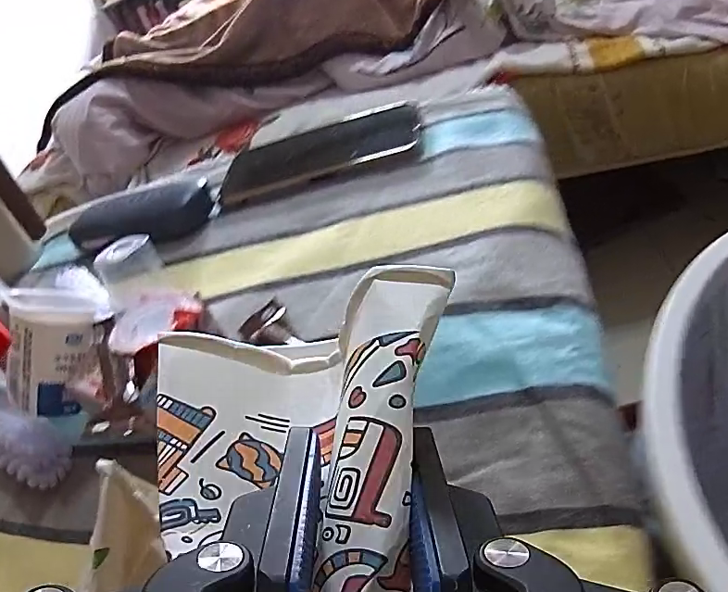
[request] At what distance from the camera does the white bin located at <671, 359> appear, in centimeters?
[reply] 19 centimeters
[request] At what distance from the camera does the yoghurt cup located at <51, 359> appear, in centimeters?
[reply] 26 centimeters
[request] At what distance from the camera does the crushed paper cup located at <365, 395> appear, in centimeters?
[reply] 11 centimeters
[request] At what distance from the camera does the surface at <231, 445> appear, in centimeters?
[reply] 12 centimeters
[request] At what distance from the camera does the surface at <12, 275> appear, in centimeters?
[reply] 47 centimeters
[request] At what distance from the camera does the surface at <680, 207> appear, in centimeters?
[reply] 97 centimeters
